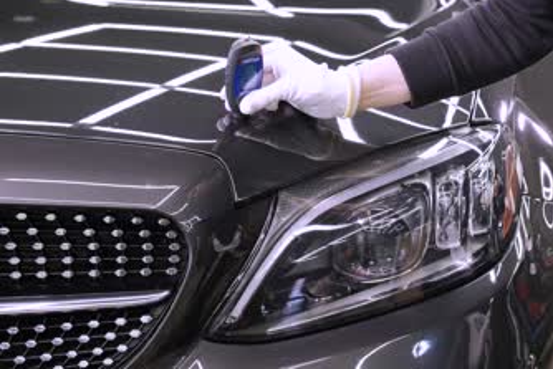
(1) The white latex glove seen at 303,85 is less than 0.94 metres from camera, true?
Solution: no
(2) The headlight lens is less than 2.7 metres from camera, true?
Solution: yes
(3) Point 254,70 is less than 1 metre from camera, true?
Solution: no
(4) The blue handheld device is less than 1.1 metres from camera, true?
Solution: no
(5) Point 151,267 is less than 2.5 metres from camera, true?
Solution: yes
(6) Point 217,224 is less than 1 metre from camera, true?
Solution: no
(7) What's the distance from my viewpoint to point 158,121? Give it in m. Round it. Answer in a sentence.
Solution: The distance from the camera to point 158,121 comes out to 2.1 metres.
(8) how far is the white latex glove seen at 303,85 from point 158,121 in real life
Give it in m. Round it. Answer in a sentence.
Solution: As the crow flies, point 158,121 to the white latex glove seen at 303,85 is 0.2 metres.
